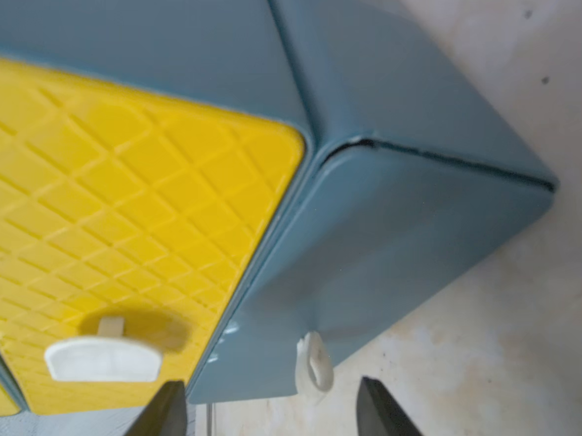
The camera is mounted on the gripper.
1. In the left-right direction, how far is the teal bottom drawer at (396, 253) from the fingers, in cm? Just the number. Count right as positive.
+3.6
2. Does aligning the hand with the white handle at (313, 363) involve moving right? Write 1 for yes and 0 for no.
1
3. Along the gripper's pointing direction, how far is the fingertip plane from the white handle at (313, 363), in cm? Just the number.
2.2
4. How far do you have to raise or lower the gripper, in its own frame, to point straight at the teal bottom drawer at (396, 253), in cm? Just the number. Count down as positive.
-3.0
